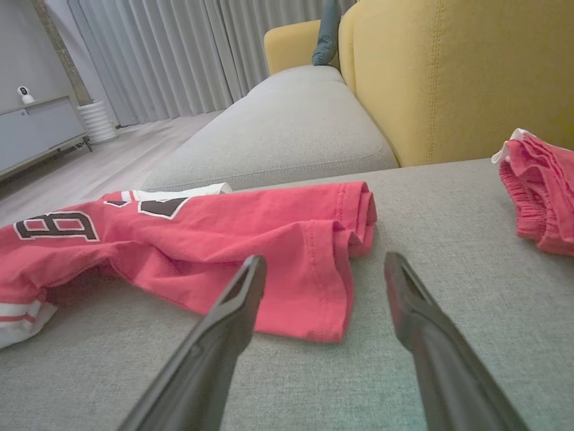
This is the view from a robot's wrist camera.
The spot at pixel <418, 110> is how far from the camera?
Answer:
I'd estimate 49.7 centimetres.
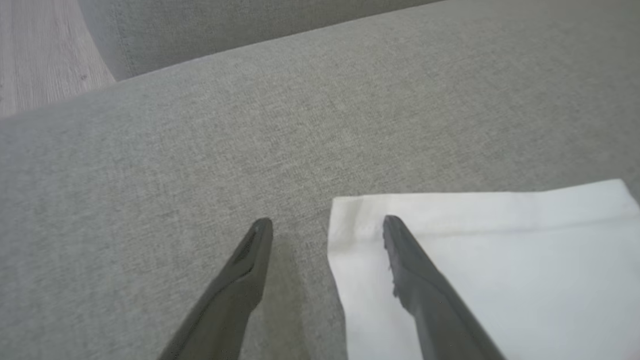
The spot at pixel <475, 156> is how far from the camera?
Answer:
I'd estimate 12.7 centimetres.
